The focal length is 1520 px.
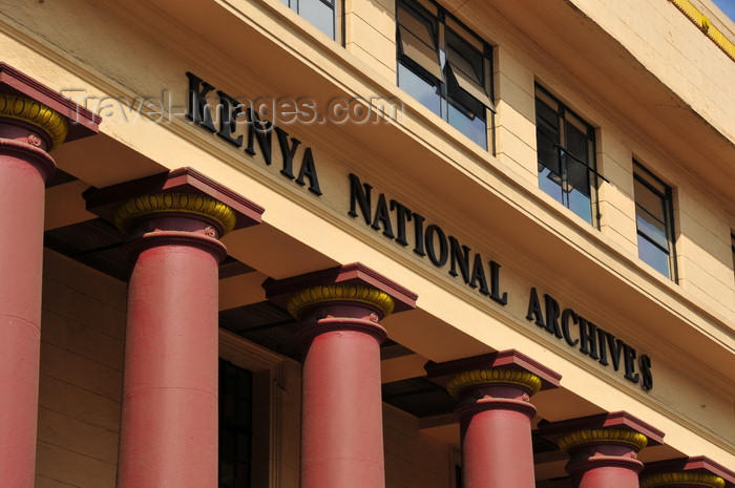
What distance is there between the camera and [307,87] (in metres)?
18.7

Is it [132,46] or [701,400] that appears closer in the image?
[132,46]

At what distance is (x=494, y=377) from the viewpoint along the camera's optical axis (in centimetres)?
2194

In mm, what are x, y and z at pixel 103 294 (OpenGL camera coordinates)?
(-3644, -696, -21031)

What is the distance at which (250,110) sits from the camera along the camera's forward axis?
18359 millimetres

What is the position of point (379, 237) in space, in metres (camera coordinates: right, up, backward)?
(0.16, 0.08, -20.08)

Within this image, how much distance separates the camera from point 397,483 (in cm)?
2556

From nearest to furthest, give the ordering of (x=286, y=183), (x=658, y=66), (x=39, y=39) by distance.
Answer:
(x=39, y=39) → (x=286, y=183) → (x=658, y=66)

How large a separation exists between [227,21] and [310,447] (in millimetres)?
5218

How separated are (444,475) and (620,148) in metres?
6.52

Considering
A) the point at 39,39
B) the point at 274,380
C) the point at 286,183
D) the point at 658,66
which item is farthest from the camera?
the point at 658,66

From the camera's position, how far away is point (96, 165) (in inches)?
669

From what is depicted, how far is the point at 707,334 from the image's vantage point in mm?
26000

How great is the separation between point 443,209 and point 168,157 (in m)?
5.45

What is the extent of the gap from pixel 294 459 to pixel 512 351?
4.14 m

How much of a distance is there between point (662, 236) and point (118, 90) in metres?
13.6

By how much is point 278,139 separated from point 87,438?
4888 millimetres

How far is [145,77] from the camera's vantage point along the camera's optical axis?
1702cm

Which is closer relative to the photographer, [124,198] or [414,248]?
[124,198]

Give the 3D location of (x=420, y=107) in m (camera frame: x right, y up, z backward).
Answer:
(0.71, 1.82, -20.27)

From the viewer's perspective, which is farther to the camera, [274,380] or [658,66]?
[658,66]

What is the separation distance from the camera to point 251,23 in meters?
17.5

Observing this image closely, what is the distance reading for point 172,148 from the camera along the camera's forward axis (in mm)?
17156
